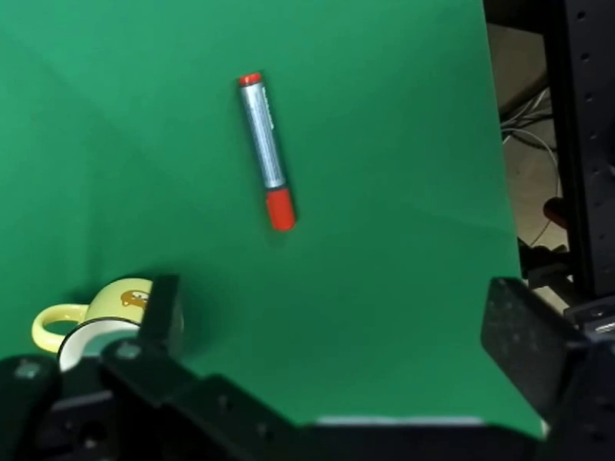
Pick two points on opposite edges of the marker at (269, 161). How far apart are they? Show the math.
True size ≈ 12.8 cm
Edges: (250, 74), (285, 231)
Size in the image = √((285 − 250)² + (231 − 74)²) = 161 px
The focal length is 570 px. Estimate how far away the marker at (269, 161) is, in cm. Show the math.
Distance = focal length × true size / size in the image = 570 × 12.8 / 161 = 45.3 cm
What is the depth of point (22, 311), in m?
0.528
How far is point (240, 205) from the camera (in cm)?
47.7
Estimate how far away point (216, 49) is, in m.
0.433
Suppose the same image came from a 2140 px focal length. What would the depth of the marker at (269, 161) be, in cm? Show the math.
Distance = focal length × true size / size in the image = 2140 × 12.8 / 161 = 170.1 cm
